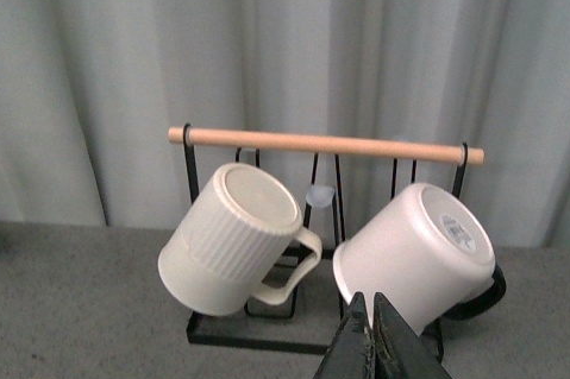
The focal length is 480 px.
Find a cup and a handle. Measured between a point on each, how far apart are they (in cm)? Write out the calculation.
Cup: pixel (242, 221), depth ≈ 32.3 cm
Handle: pixel (274, 296), depth ≈ 40.1 cm
Offset in the image plane ≈ 6.9 cm
Depth offset = 40.1 - 32.3 = 7.8 cm
Total distance = √(offset in the image plane² + depth offset²) = √(6.9² + 7.8²) = 10.4 cm
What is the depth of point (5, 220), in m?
0.576
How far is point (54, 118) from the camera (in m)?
0.490
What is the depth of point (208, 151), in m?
0.408
